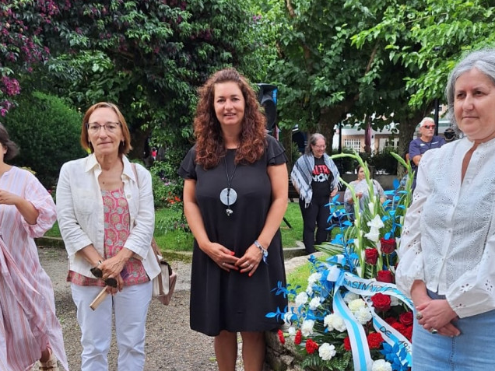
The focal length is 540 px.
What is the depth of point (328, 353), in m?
2.684
